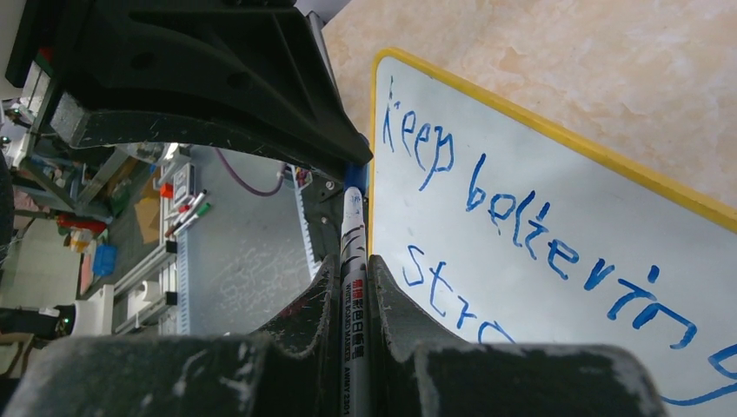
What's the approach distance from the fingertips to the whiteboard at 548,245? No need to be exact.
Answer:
4 centimetres or so.
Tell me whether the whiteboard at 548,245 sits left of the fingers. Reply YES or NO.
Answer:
NO
